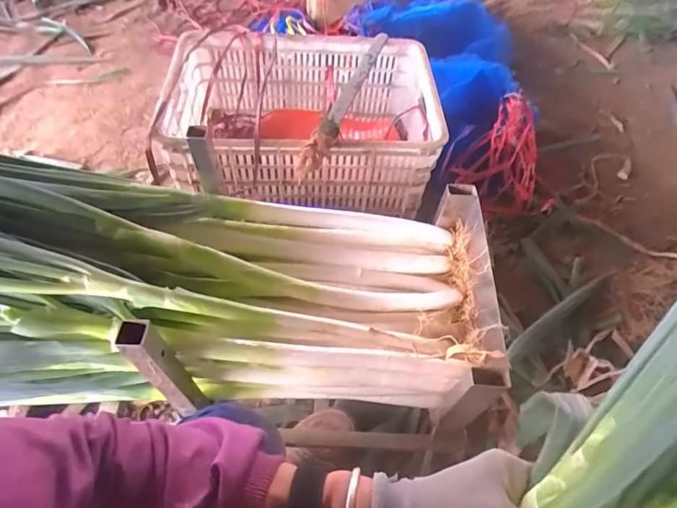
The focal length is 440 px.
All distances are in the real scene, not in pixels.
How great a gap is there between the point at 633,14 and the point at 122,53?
1692 millimetres

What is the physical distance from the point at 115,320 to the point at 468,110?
958mm

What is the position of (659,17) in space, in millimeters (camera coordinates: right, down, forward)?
(1139, -839, 1561)

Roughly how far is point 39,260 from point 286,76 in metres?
0.70

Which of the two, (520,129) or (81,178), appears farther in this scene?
(520,129)

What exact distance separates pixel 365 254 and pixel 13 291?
1.301 feet

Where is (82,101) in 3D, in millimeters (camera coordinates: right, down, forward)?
(-617, -368, 1060)

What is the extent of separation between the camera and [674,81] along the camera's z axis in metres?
1.46

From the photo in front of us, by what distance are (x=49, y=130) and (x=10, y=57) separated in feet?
0.93

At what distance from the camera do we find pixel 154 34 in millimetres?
1180

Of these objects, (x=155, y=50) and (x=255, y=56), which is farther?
(x=155, y=50)

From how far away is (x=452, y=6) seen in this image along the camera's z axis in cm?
144.9

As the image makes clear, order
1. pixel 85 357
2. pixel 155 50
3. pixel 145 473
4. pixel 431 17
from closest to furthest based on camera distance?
pixel 145 473 → pixel 85 357 → pixel 155 50 → pixel 431 17

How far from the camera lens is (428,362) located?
1.650 feet

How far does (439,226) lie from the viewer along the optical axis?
2.184 ft

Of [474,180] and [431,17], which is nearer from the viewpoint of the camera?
[474,180]

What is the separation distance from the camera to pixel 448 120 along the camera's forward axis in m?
1.08

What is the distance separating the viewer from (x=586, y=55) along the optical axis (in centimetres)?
148.8

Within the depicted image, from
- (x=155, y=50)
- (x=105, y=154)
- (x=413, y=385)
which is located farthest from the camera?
(x=155, y=50)

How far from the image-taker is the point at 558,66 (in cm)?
144.3

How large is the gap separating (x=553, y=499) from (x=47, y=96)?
1277 mm

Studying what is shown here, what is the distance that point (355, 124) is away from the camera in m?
1.03

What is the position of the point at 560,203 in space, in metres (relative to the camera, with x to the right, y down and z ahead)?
(0.530, -0.120, 1.051)
